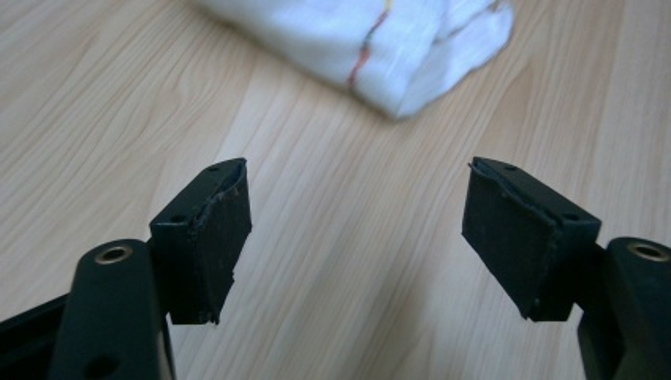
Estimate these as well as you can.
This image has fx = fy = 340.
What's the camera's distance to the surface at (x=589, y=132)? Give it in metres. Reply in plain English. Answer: Seen from the camera, the surface at (x=589, y=132) lies at a depth of 0.16 meters.
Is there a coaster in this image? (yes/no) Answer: no
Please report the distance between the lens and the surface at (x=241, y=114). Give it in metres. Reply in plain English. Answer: The distance from the camera to the surface at (x=241, y=114) is 0.17 meters.
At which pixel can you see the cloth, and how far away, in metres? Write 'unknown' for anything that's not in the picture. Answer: (x=372, y=43), 0.18 meters
